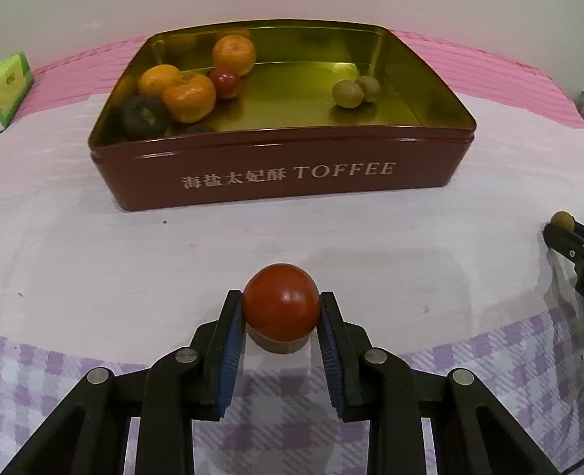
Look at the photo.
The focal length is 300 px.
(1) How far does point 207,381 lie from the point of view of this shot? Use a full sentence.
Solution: In this image, the depth of point 207,381 is roughly 7.1 cm.
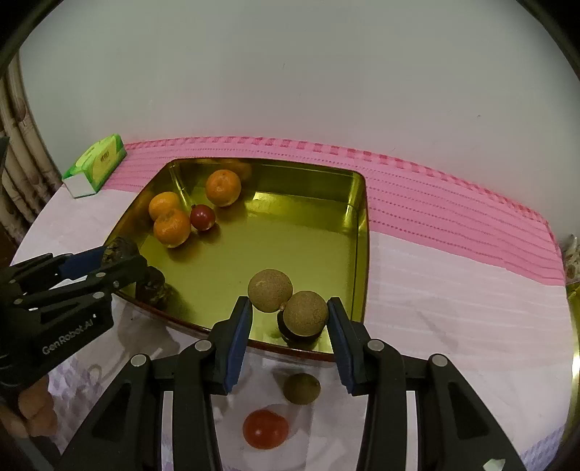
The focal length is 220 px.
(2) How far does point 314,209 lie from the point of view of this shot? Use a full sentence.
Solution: In this image, the depth of point 314,209 is roughly 24.7 cm.
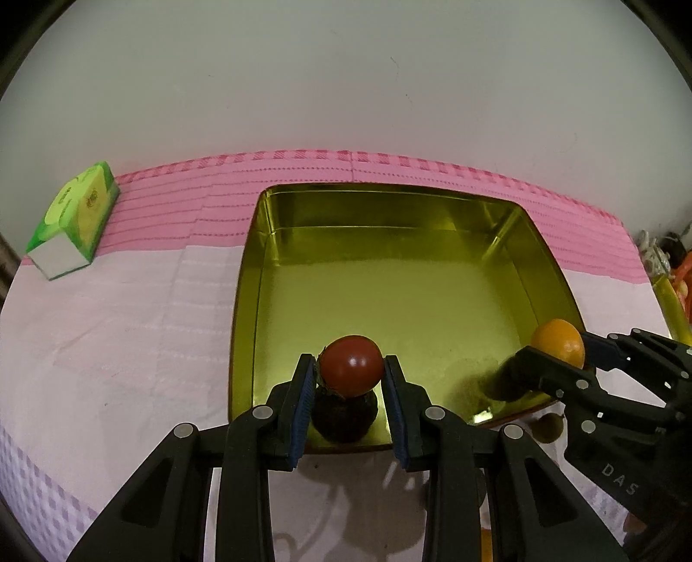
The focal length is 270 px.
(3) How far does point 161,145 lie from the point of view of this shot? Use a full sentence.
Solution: In this image, the depth of point 161,145 is roughly 25.3 cm.
